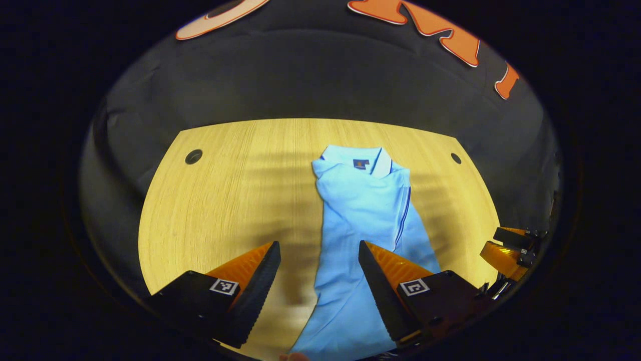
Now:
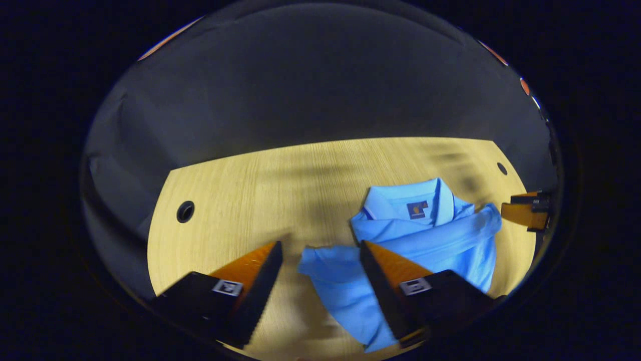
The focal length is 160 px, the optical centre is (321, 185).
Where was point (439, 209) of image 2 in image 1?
[376, 166]
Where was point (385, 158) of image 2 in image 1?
[343, 132]
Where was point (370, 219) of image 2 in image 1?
[323, 160]
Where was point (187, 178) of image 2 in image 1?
[196, 136]
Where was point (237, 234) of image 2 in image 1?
[235, 167]
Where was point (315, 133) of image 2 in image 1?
[298, 111]
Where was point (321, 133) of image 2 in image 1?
[302, 111]
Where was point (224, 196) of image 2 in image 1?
[228, 146]
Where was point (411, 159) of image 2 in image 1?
[364, 135]
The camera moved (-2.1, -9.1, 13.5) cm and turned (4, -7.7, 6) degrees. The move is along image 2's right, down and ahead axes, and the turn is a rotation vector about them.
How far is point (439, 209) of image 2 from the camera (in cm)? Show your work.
In image 1: (376, 166)
Lens distortion: too large to triangulate
Estimated depth ≈ 21.1 cm
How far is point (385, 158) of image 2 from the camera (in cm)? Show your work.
In image 1: (343, 132)
Lens distortion: too large to triangulate
Estimated depth ≈ 29.5 cm
